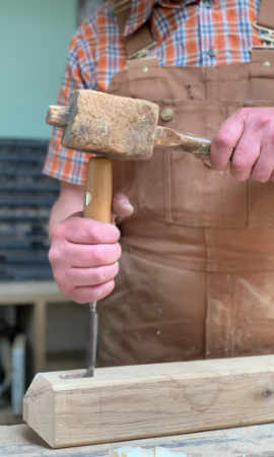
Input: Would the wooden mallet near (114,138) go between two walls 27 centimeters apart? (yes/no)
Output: Yes.
